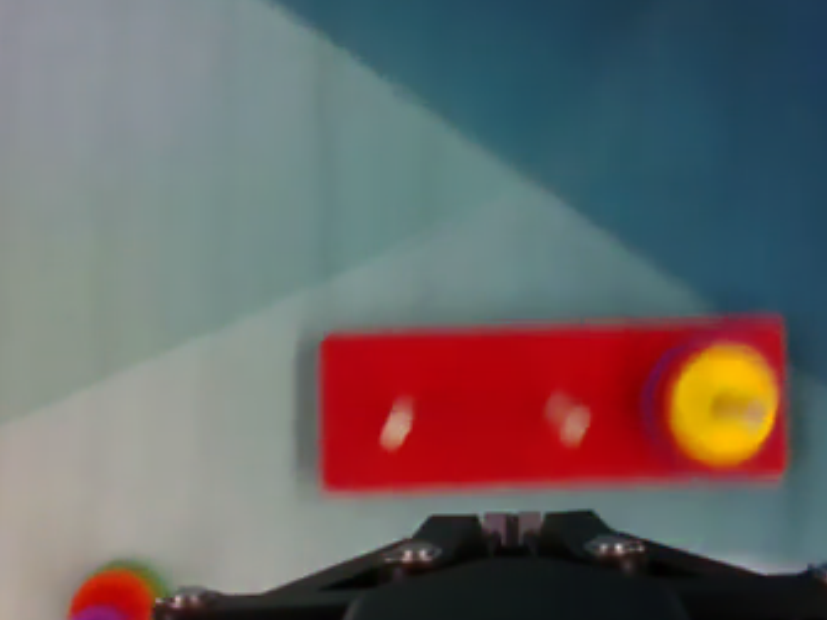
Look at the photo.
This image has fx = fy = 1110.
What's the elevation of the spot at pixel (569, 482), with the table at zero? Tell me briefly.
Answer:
Its height is 0.0 centimetres.
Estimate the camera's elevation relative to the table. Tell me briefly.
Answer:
It's 43.9 centimetres up.
